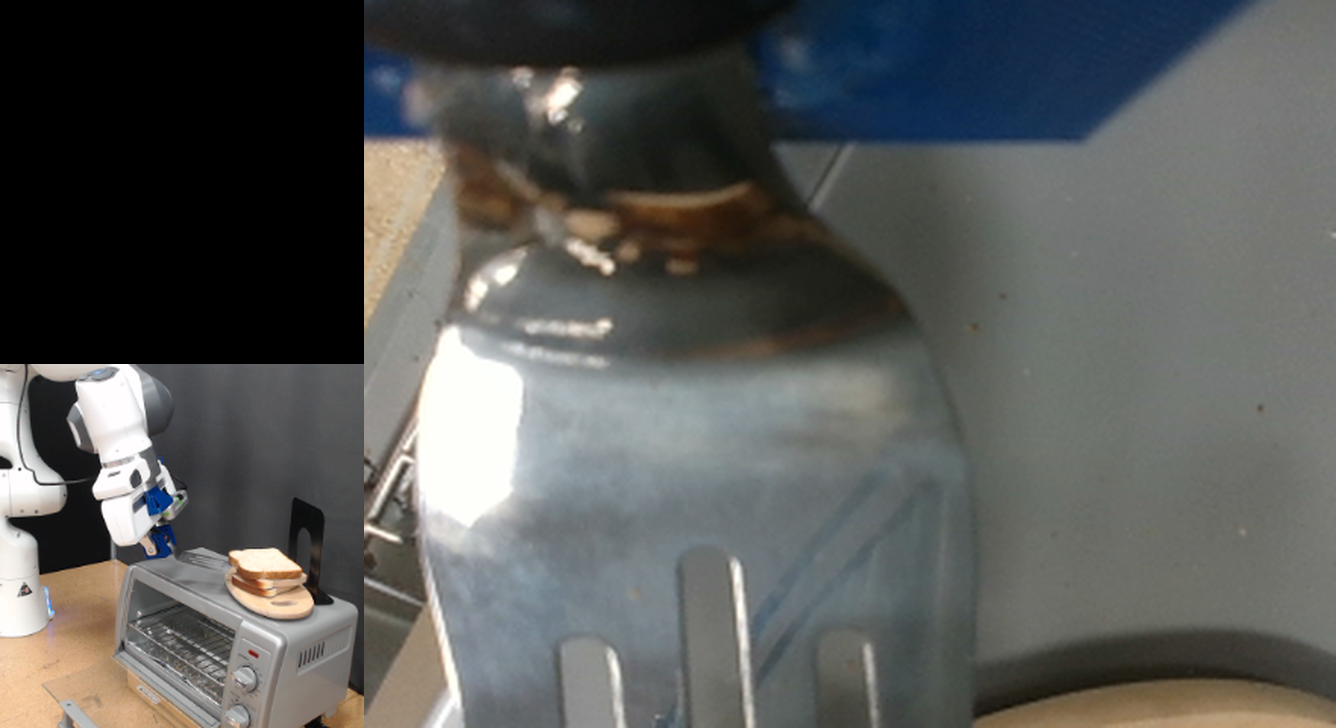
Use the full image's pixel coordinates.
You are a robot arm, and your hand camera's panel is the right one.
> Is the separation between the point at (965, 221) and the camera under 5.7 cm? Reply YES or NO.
NO.
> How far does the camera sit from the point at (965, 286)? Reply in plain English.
The point at (965, 286) has a depth from the camera of 13.3 cm.
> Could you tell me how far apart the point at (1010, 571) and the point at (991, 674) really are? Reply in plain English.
The direct distance between the point at (1010, 571) and the point at (991, 674) works out to 1.7 cm.
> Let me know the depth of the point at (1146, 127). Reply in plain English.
The range from the camera to the point at (1146, 127) is 12.9 cm.
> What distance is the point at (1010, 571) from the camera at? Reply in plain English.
The camera sees the point at (1010, 571) at a depth of 14.7 cm.
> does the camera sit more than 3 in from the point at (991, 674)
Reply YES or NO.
YES.
